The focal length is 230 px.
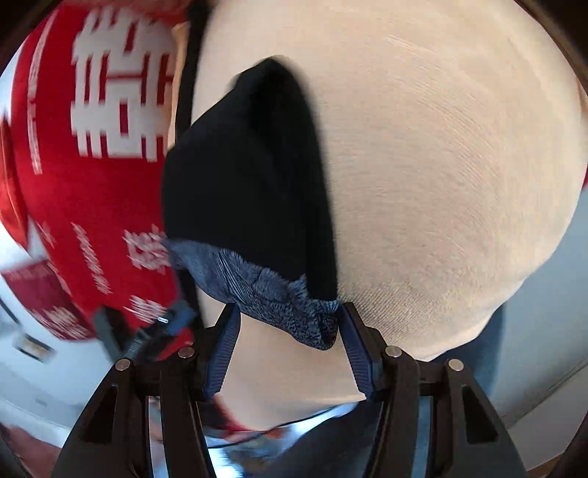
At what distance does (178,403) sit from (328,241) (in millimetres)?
88

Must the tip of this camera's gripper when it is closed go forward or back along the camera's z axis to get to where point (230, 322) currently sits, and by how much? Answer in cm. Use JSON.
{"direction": "back", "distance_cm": 2.8}

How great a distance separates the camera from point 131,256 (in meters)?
0.48

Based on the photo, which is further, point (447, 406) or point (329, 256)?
point (329, 256)

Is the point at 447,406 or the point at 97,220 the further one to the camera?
the point at 97,220

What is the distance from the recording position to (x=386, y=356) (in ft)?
0.23

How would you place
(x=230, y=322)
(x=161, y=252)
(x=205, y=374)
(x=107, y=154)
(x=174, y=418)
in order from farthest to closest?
1. (x=161, y=252)
2. (x=107, y=154)
3. (x=230, y=322)
4. (x=205, y=374)
5. (x=174, y=418)

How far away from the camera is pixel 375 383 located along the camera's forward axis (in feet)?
0.20

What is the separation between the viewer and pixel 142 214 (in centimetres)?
41.9

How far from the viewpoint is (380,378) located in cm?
6.4

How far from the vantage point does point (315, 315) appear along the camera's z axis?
11.5 cm

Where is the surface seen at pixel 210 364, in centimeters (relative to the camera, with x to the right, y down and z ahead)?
(-2.9, 4.1, 7.1)

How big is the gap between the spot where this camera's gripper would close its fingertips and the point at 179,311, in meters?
0.30

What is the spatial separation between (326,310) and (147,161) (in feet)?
1.41

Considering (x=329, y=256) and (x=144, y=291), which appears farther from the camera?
(x=144, y=291)

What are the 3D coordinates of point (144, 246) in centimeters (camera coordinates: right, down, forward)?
(-35.9, -0.8, 47.6)

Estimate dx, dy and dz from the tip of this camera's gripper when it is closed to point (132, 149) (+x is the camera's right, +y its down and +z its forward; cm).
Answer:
(-29.7, -22.5, 19.0)

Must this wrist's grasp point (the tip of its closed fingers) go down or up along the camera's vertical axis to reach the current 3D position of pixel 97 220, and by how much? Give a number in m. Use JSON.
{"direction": "up", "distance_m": 0.104}

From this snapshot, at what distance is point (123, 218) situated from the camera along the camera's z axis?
403 mm

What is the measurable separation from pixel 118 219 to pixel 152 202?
9.8 cm

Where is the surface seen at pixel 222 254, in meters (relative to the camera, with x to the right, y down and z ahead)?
(-0.045, 0.003, 0.144)

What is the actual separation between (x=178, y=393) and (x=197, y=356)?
0.86 inches

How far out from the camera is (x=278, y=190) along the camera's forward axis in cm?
10.4

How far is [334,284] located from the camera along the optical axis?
4.32 inches

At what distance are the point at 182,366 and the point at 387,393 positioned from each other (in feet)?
0.23

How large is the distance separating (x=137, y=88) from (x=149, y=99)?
0.106 feet

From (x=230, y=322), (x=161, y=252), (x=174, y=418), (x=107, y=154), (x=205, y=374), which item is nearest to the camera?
(x=174, y=418)
